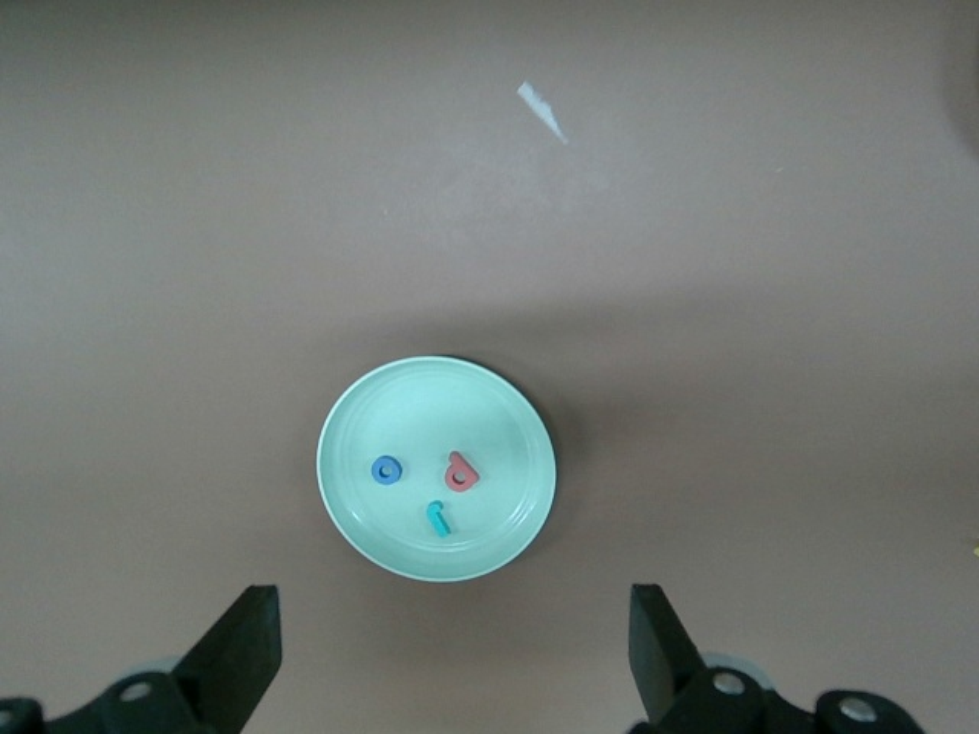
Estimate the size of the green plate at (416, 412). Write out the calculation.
Physical span ≈ 19.5 cm
Opposite edges: (318, 468), (554, 468)
Span in pixels = 554 - 318 = 236 px
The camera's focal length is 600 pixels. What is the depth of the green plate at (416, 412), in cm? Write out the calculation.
Distance from the camera = focal length * physical span / span in pixels = 600 * 19.5 / 236 = 49.6 cm
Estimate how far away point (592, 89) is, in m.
0.43
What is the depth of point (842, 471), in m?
0.49
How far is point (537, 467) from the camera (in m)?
0.49
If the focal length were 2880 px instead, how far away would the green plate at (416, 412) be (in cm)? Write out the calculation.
Distance from the camera = focal length * physical span / span in pixels = 2880 * 19.5 / 236 = 238.0 cm
